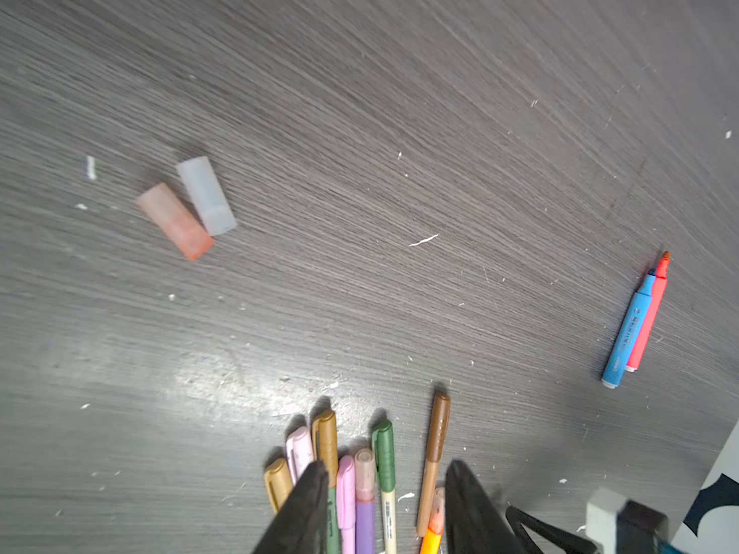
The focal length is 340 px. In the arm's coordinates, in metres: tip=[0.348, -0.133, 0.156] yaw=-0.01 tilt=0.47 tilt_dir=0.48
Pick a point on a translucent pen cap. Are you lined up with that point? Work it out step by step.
Translucent pen cap: at (194, 171)
Where the gripper would land: (291, 321)
Error right in the image ≈ -0.044 m
Error up in the image ≈ 0.084 m
Image right, in the arm's axes = (cos(yaw), sin(yaw)) = (cos(-0.01), sin(-0.01)) = (1.000, -0.010)
Image up, in the arm's axes = (-sin(yaw), cos(yaw)) = (0.010, 1.000)
Move = error right * image right + error up * image up = -0.044 * (1.000, -0.010) + 0.084 * (0.010, 1.000) = (-0.043, 0.084) m
Target = tip + move = (0.348, -0.133) + (-0.043, 0.084) = (0.305, -0.049) m
Distance to move = sqrt((-0.043)^2 + 0.084^2) = 0.094 m
Lined up (within 0.02 m)? 0.094 >= 0.02, so no
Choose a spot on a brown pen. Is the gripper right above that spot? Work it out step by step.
Brown pen: at (440, 402)
Where the gripper would land: (291, 321)
Error right in the image ≈ 0.112 m
Error up in the image ≈ -0.079 m
Image right, in the arm's axes = (cos(yaw), sin(yaw)) = (cos(-0.01), sin(-0.01)) = (1.000, -0.010)
Image up, in the arm's axes = (-sin(yaw), cos(yaw)) = (0.010, 1.000)
Move = error right * image right + error up * image up = 0.112 * (1.000, -0.010) + (-0.079) * (0.010, 1.000) = (0.111, -0.080) m
Target = tip + move = (0.348, -0.133) + (0.111, -0.080) = (0.459, -0.213) m
Distance to move = sqrt(0.111^2 + (-0.080)^2) = 0.137 m
Lined up (within 0.02 m)? 0.137 >= 0.02, so no
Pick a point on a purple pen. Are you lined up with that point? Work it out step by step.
Purple pen: at (363, 459)
Where the gripper would land: (291, 321)
Error right in the image ≈ 0.046 m
Error up in the image ≈ -0.113 m
Image right, in the arm's axes = (cos(yaw), sin(yaw)) = (cos(-0.01), sin(-0.01)) = (1.000, -0.010)
Image up, in the arm's axes = (-sin(yaw), cos(yaw)) = (0.010, 1.000)
Move = error right * image right + error up * image up = 0.046 * (1.000, -0.010) + (-0.113) * (0.010, 1.000) = (0.045, -0.113) m
Target = tip + move = (0.348, -0.133) + (0.045, -0.113) = (0.393, -0.246) m
Distance to move = sqrt(0.045^2 + (-0.113)^2) = 0.122 m
Lined up (within 0.02 m)? 0.122 >= 0.02, so no
